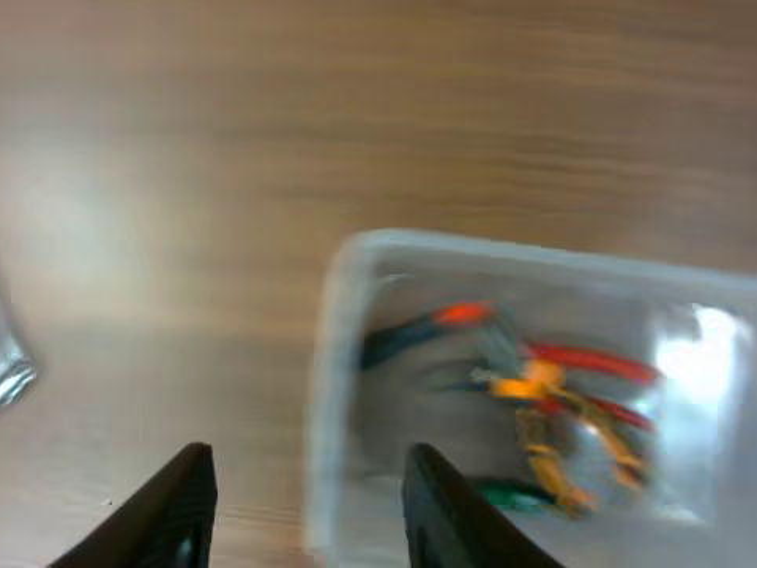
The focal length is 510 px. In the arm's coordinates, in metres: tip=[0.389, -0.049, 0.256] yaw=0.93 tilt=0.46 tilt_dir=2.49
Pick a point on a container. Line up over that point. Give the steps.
Container: at (718, 325)
Going straight down, the gripper lands at: (309, 335)
Error right in the image ~ 0.299 m
Error up in the image ~ 0.011 m
Image right, in the arm's axes = (cos(yaw), sin(yaw)) = (cos(0.93), sin(0.93)) = (0.598, 0.802)
Image up, in the arm's axes = (-sin(yaw), cos(yaw)) = (-0.802, 0.598)
Move = error right * image right + error up * image up = 0.299 * (0.598, 0.802) + 0.011 * (-0.802, 0.598) = (0.170, 0.246) m
New position = tip + move = (0.389, -0.049) + (0.170, 0.246) = (0.559, 0.197) m
Distance to move = sqrt(0.170**2 + 0.246**2) = 0.299 m
Lined up before the move (within 0.02 m)? 0.299 >= 0.02, so no
